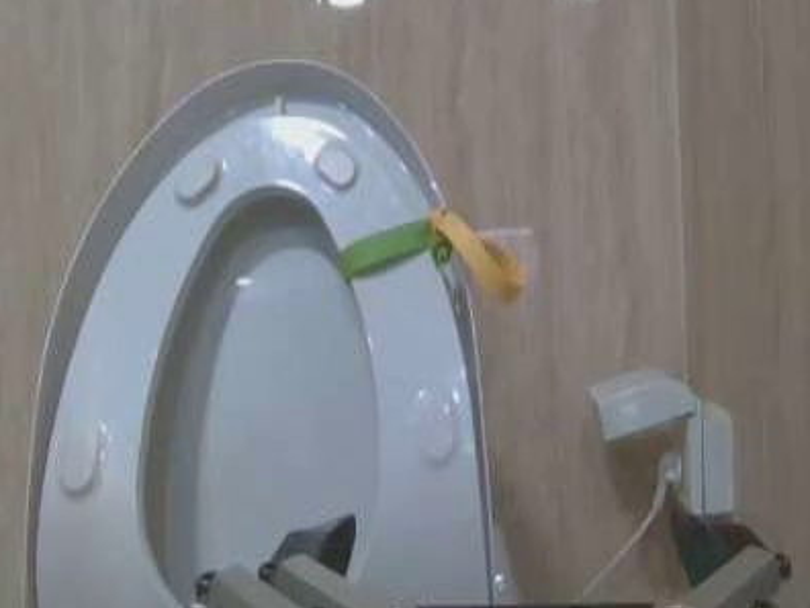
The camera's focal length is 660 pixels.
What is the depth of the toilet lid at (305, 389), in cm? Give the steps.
Actual size ~ 37.7 cm
Edge pixels: (38, 412), (477, 375)
Apparent size = sqrt((477 - 38)**2 + (412 - 375)**2) = 441 px
Depth = focal length * actual size / apparent size = 660 * 37.7 / 441 = 56.4 cm
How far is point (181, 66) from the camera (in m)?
0.883
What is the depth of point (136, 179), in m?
0.619
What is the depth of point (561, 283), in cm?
92.9
